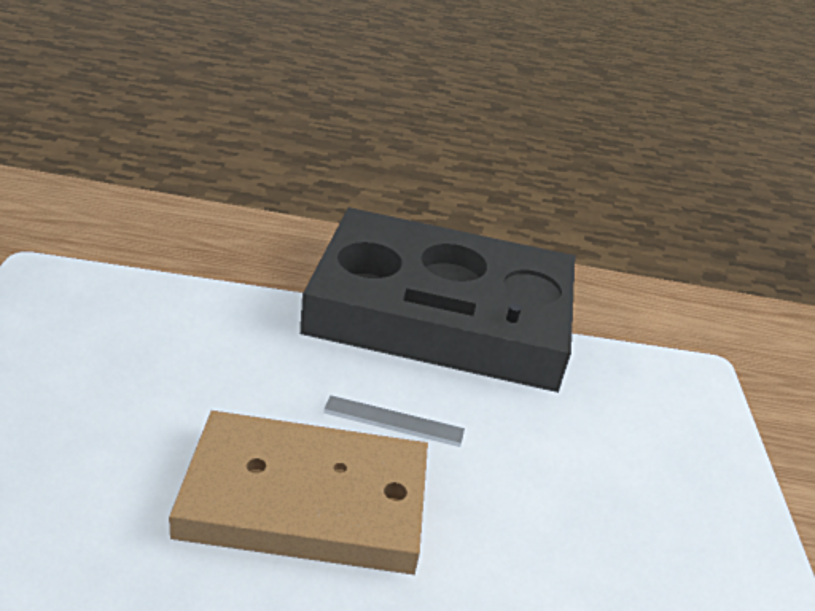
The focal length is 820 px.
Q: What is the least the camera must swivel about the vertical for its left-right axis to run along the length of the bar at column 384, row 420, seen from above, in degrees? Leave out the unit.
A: 12
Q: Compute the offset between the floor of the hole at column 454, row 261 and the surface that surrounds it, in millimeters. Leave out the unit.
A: 19
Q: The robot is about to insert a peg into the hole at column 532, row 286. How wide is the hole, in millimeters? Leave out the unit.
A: 44
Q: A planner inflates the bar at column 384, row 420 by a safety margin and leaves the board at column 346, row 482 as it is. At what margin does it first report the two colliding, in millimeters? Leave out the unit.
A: 21
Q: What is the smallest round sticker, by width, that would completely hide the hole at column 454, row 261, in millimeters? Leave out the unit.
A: 52
